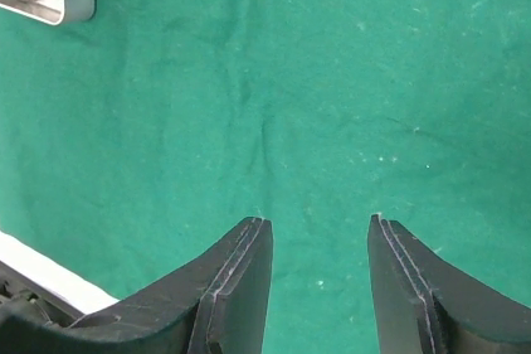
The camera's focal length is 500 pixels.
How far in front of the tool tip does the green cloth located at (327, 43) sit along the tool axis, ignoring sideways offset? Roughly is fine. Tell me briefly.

The green cloth: 17 cm.

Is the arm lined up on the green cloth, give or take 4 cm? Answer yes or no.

no

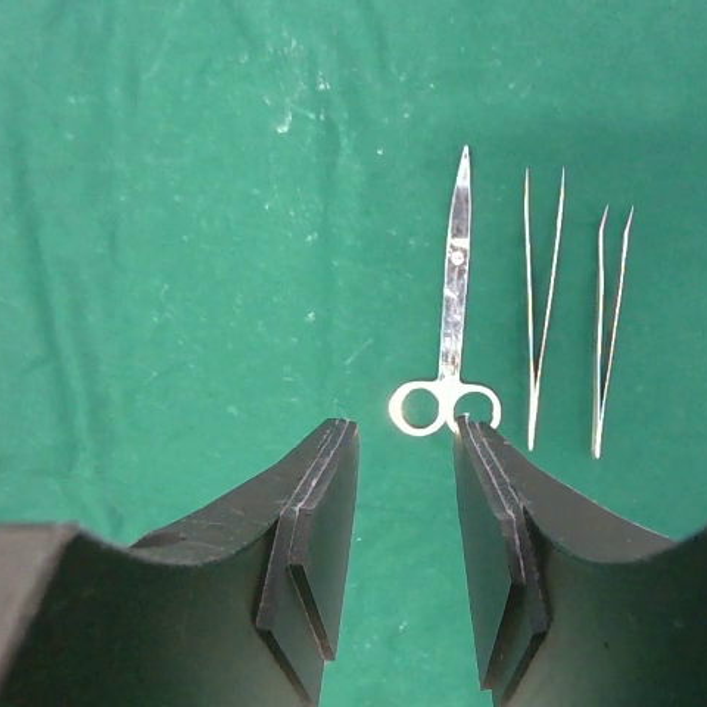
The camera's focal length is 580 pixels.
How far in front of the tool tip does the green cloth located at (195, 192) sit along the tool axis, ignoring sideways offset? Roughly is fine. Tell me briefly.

The green cloth: 15 cm.

